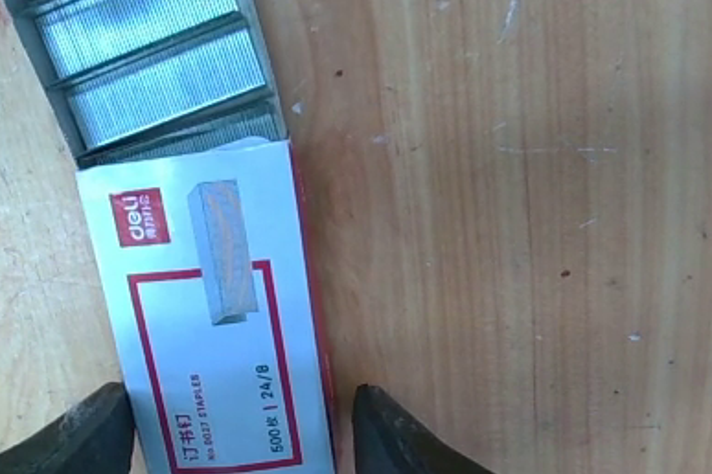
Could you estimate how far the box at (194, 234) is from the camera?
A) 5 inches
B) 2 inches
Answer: A)
